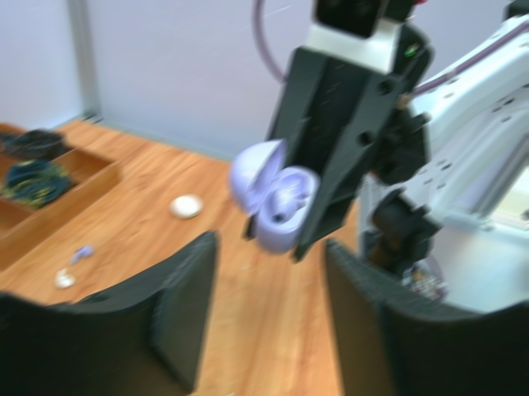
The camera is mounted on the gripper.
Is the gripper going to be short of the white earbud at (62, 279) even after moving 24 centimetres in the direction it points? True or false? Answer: false
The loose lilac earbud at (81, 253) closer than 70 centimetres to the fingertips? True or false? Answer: true
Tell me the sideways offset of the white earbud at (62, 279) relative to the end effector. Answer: left by 27.4 centimetres
